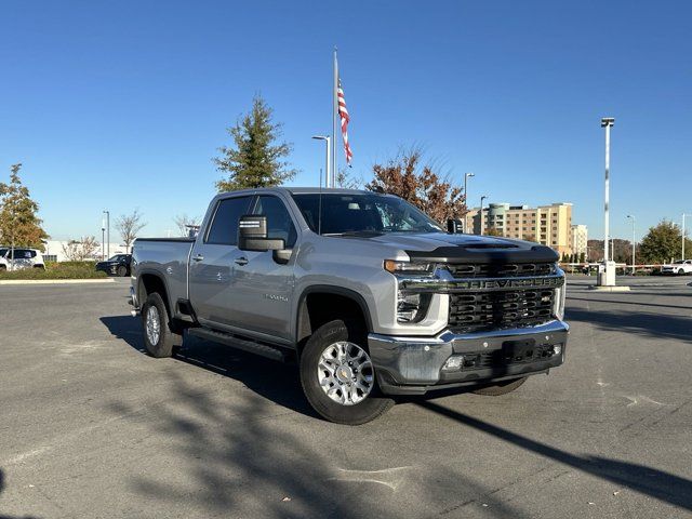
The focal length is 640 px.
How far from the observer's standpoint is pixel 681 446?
186 inches

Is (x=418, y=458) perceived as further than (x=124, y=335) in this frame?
No

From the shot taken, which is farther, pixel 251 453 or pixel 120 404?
pixel 120 404

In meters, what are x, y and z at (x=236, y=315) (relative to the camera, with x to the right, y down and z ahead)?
(-1.13, 0.57, 6.56)

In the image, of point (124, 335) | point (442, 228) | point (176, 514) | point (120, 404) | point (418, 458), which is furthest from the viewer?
point (124, 335)

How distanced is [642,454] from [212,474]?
2995mm

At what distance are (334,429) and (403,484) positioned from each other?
125cm

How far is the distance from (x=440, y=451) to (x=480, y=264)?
4.75 ft

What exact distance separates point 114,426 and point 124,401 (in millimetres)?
848

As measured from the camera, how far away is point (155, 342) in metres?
8.35

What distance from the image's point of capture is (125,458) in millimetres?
4410

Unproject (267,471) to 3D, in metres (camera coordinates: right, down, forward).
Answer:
(-0.51, 1.38, 4.14)

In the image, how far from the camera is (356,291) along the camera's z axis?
5012 millimetres

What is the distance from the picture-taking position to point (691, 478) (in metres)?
4.07

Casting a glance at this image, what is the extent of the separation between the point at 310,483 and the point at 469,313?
1808 millimetres

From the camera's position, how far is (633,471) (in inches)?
164

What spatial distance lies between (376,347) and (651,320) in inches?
407

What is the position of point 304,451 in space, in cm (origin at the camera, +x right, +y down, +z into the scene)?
(-30, 137, 455)

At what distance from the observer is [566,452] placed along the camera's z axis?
4.55 meters

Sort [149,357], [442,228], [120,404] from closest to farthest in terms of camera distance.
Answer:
[120,404], [442,228], [149,357]

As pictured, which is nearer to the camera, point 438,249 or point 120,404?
point 438,249

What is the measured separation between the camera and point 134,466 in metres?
4.26

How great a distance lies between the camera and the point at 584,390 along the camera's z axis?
258 inches
